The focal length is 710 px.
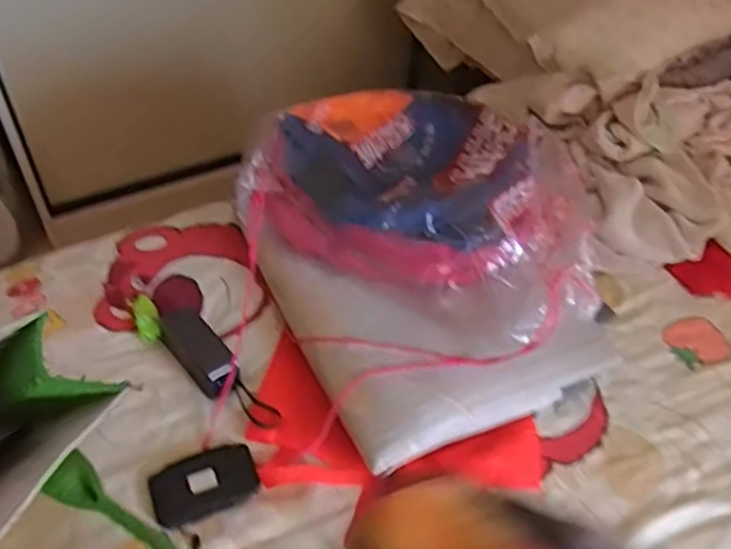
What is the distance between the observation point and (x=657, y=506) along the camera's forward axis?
863 mm

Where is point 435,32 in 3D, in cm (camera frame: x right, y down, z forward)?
(14.6, -50.7, 149.3)

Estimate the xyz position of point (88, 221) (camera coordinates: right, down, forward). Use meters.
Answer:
(-0.657, -0.125, 1.689)

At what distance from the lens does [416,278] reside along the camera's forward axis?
36.36 inches

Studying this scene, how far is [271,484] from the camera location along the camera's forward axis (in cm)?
85.8

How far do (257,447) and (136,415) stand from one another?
0.165 meters

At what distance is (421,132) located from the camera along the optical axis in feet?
3.354

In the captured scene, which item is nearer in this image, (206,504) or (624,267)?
(206,504)

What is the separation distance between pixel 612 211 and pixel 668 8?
42.1cm

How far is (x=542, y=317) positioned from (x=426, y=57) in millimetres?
936

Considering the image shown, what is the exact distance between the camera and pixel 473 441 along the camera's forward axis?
897 mm

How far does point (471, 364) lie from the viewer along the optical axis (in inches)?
34.82

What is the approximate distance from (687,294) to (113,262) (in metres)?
0.868

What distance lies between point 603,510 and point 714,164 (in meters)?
0.610

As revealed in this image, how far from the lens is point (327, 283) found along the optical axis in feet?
3.250

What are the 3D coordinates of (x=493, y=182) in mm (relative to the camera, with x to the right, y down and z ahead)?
(156, -112, 867)

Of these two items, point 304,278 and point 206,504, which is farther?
point 304,278

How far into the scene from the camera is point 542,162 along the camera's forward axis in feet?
3.338

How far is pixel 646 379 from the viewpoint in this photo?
982mm

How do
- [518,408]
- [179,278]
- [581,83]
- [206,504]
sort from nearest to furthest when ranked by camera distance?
[206,504]
[518,408]
[179,278]
[581,83]

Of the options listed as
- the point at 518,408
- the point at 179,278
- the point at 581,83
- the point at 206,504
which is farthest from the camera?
the point at 581,83

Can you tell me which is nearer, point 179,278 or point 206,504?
point 206,504

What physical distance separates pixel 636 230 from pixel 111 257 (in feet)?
2.645
